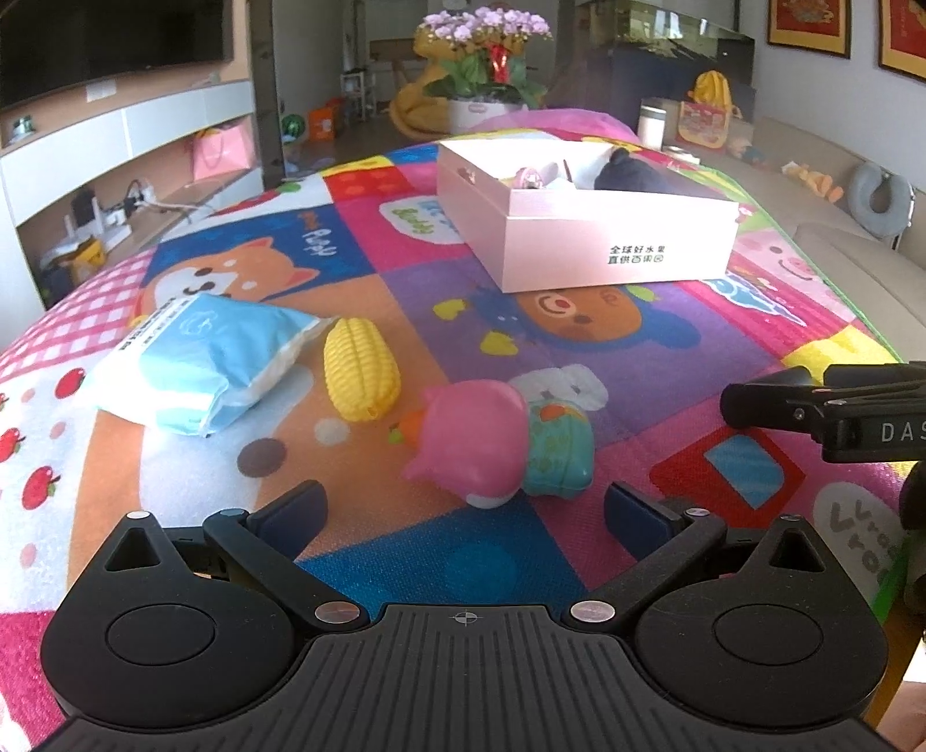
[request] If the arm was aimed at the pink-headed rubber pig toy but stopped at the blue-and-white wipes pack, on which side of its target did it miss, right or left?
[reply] left
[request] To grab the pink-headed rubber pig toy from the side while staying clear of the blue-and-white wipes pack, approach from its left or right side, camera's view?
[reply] right
